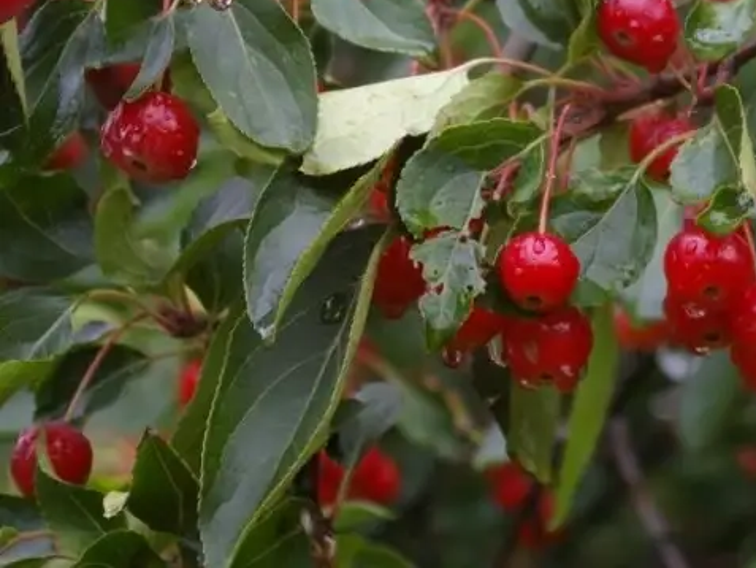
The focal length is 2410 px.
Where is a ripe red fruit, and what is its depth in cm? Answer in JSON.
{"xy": [151, 138], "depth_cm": 29.8}
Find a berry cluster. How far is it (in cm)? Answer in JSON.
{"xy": [739, 313], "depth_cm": 30.3}
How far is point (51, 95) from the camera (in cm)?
30.7
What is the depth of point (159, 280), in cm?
32.7
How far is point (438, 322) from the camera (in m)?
0.284
